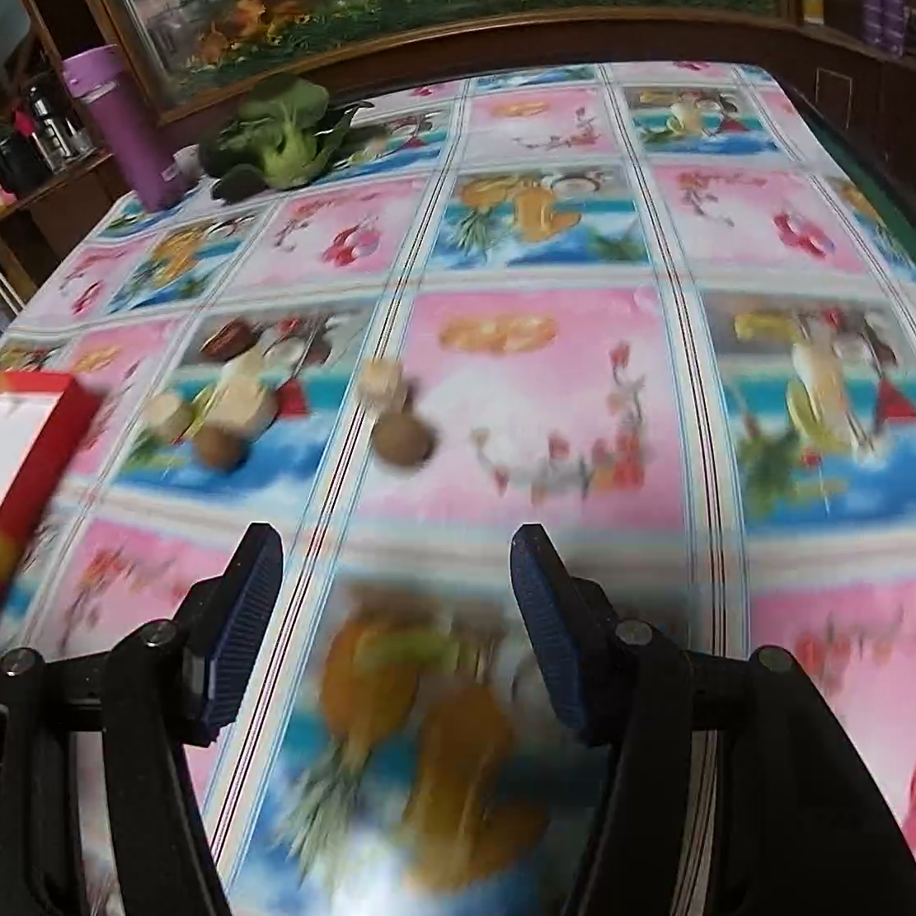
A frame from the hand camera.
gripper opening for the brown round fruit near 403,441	2.3cm
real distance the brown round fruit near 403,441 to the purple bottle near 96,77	49.9cm
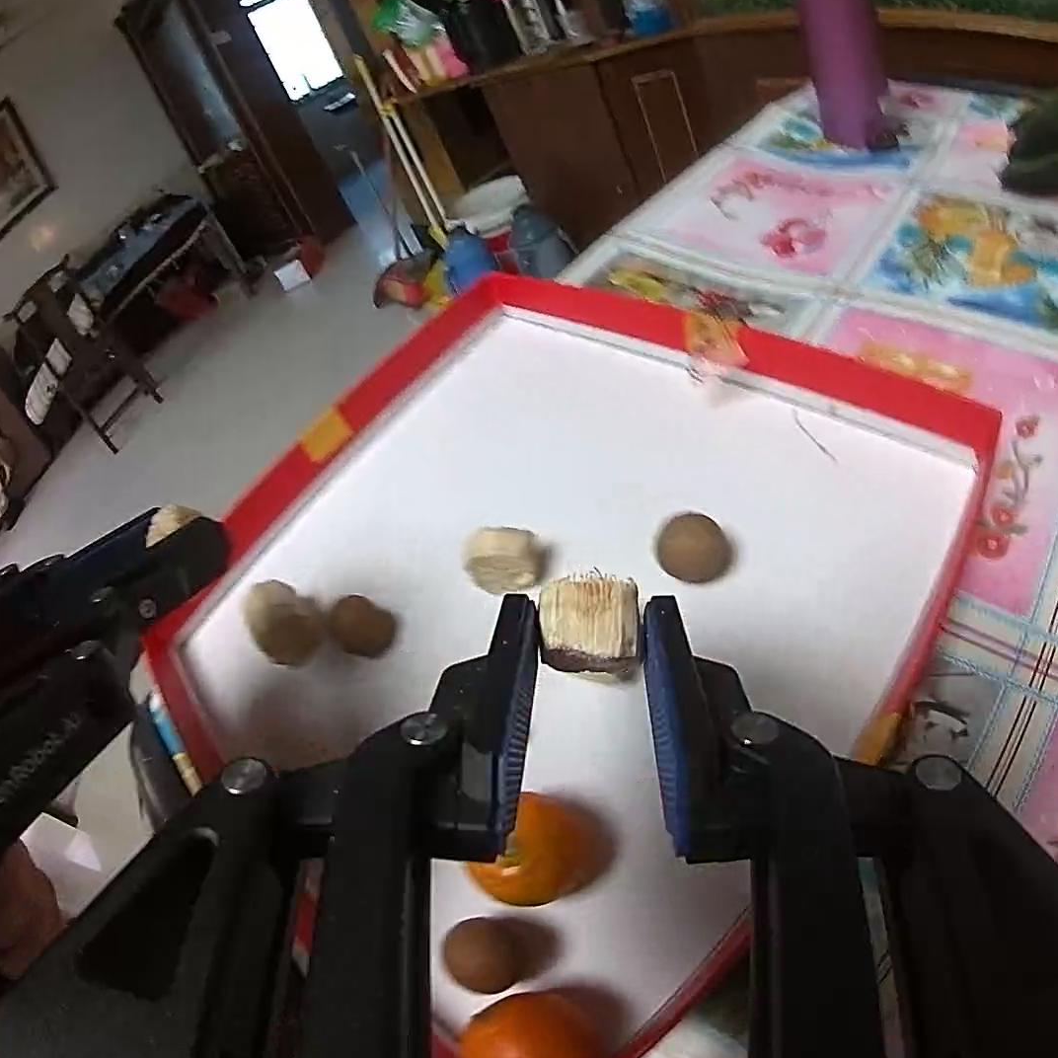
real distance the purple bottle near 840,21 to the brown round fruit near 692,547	38.6cm
